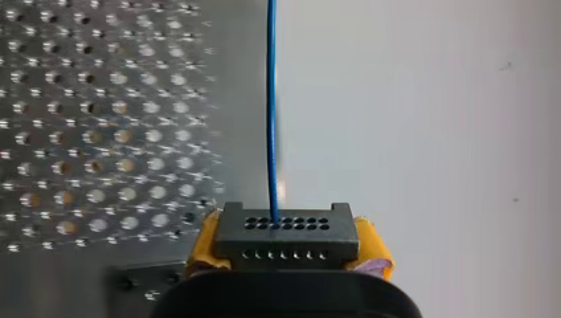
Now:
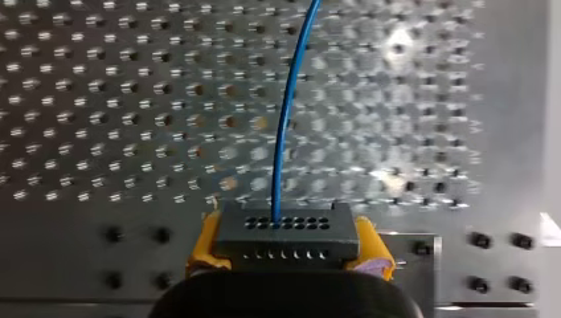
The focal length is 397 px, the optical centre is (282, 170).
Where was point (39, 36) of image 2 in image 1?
out of view
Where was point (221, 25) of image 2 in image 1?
out of view
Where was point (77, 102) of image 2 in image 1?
out of view
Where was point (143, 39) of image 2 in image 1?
out of view
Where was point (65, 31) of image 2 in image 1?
out of view
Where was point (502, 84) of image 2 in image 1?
[237, 120]
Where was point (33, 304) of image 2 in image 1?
out of view
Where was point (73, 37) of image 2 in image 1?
out of view
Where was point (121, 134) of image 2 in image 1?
out of view
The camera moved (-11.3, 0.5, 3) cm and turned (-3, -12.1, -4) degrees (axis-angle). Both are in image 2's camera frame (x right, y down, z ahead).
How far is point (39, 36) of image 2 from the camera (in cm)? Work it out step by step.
Match in image 1: out of view, so can't triangulate
Estimated depth ≈ 24.7 cm
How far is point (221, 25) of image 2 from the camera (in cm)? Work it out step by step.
Match in image 1: out of view, so can't triangulate
Estimated depth ≈ 25.3 cm
